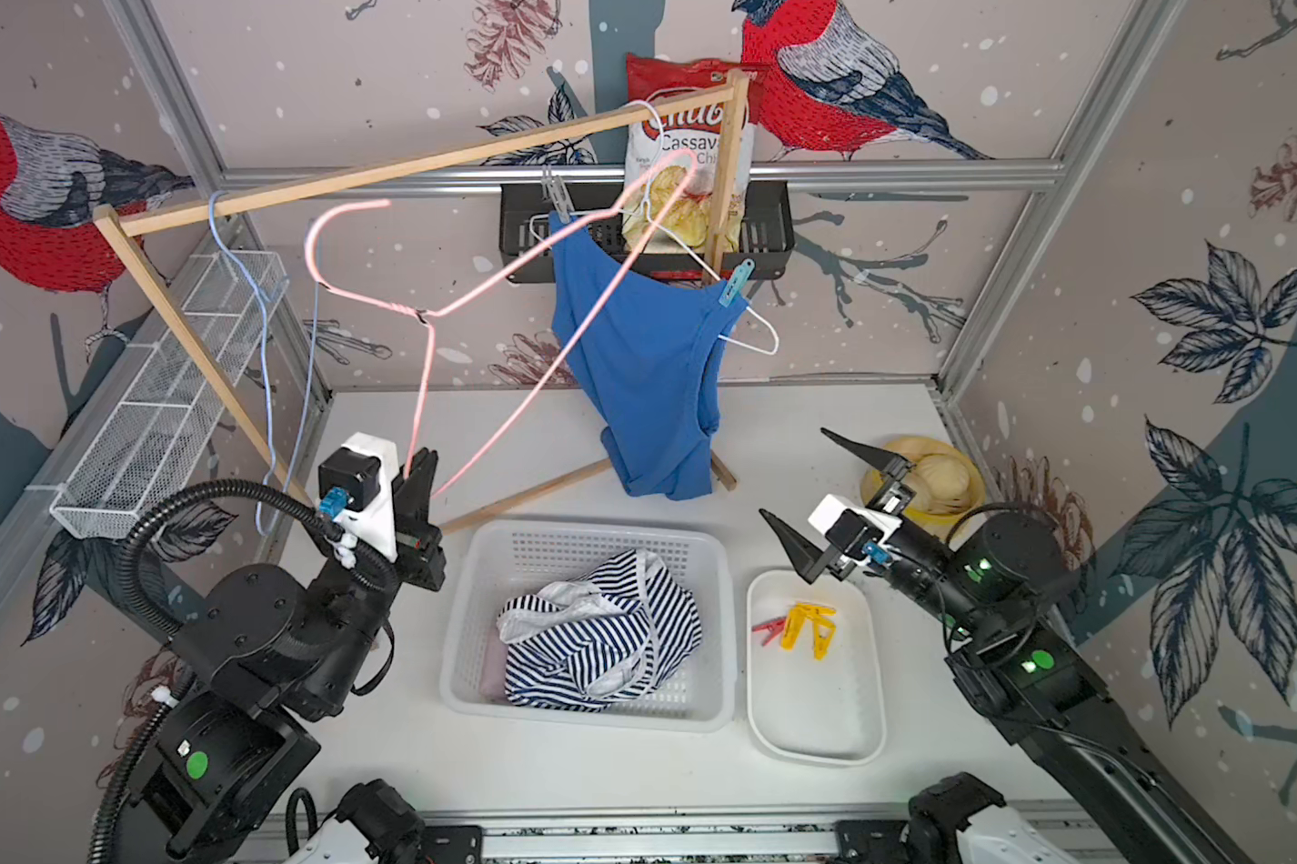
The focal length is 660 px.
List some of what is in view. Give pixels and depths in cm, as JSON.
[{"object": "red clothespin", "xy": [772, 628], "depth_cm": 92.2}, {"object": "grey clothespin", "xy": [565, 207], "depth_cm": 81.7}, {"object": "teal clothespin", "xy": [737, 279], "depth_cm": 70.9}, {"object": "yellow clothespin on pink top", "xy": [823, 627], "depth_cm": 93.4}, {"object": "blue white striped tank top", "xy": [613, 637], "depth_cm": 77.7}, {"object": "white plastic tray", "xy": [830, 708], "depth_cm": 86.4}]
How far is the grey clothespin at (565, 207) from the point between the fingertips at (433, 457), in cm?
41.0
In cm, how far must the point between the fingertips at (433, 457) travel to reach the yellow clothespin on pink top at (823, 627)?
64.2
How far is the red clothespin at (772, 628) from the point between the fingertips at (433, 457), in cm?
58.2
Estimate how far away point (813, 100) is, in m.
0.902
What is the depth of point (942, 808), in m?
0.660
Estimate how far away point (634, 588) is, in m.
0.855
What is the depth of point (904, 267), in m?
1.129
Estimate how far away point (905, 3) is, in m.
0.811
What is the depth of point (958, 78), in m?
0.871
